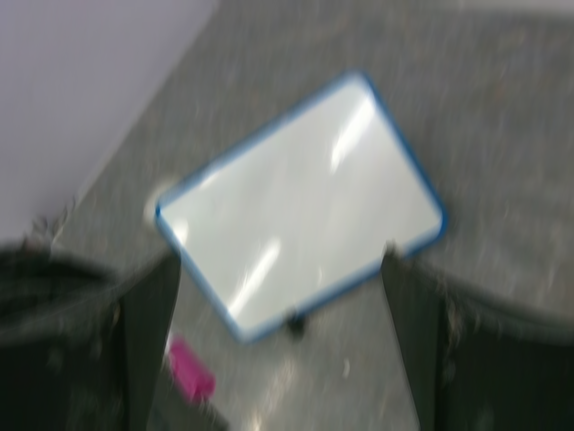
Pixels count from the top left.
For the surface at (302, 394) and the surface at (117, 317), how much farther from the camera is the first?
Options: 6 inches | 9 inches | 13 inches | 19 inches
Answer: 13 inches
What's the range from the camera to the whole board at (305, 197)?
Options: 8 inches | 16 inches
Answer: 16 inches
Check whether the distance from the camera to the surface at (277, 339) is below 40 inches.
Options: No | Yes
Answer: Yes
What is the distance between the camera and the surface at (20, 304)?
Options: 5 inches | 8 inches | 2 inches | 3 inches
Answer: 8 inches
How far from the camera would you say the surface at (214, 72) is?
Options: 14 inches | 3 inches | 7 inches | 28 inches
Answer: 28 inches
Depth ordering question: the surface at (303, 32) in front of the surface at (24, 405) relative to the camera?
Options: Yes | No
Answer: No
